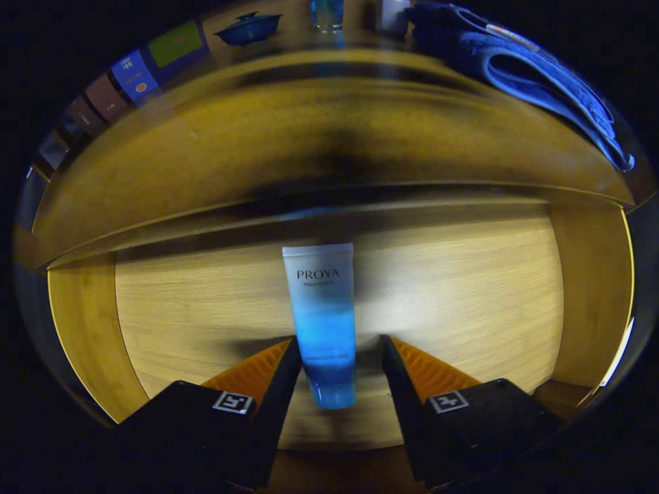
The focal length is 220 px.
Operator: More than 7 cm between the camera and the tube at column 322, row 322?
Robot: Yes
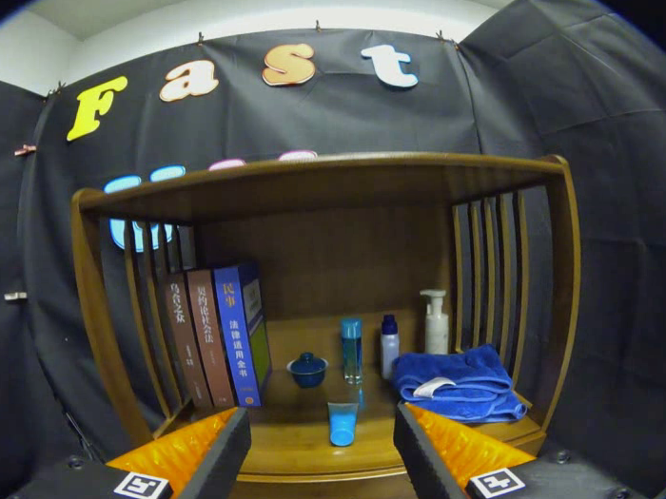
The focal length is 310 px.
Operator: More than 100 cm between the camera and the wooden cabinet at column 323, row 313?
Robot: No
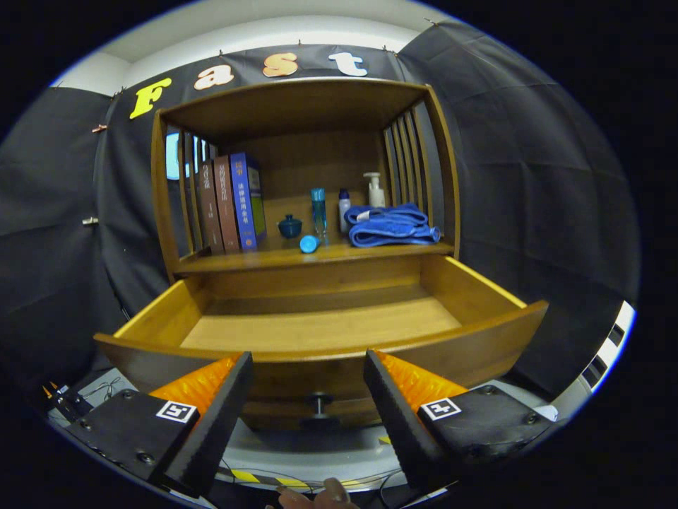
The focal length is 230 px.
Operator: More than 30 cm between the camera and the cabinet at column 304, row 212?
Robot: Yes
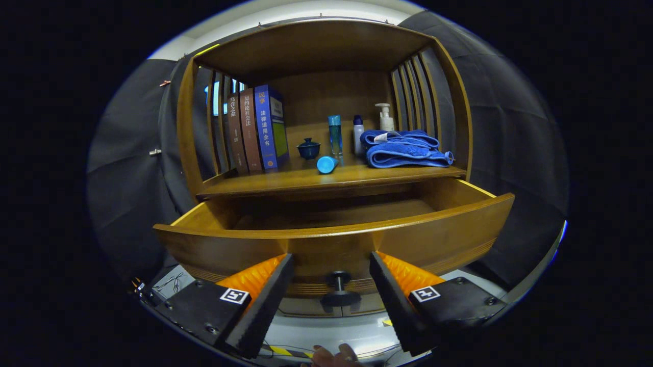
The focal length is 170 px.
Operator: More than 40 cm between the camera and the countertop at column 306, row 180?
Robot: No
